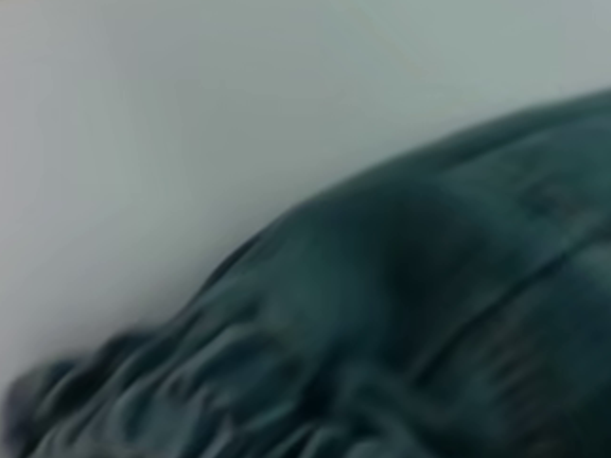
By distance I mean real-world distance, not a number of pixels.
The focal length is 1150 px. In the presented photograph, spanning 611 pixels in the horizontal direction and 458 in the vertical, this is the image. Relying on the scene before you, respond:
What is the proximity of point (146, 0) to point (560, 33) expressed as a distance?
0.443ft

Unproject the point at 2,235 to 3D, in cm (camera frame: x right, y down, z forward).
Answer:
(-7.6, 0.2, 29.2)

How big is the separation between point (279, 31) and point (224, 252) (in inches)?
3.41

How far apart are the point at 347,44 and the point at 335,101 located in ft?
0.082

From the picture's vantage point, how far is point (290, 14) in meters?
0.358

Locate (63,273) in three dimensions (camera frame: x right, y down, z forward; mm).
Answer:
(-60, 11, 288)

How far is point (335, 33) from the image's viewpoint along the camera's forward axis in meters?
0.357

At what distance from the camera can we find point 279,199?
1.031 ft

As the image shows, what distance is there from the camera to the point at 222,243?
302 mm

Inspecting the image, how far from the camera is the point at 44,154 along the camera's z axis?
1.014ft

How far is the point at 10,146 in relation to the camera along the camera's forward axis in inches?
12.14

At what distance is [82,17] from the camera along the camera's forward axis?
13.43 inches

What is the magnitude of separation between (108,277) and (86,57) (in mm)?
76

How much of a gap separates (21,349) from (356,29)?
15.0 centimetres

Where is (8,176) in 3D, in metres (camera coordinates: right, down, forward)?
(-0.078, -0.014, 0.302)

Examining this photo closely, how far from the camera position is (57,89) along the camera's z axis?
323mm

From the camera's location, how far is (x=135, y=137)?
318 millimetres

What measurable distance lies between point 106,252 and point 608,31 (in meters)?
0.189
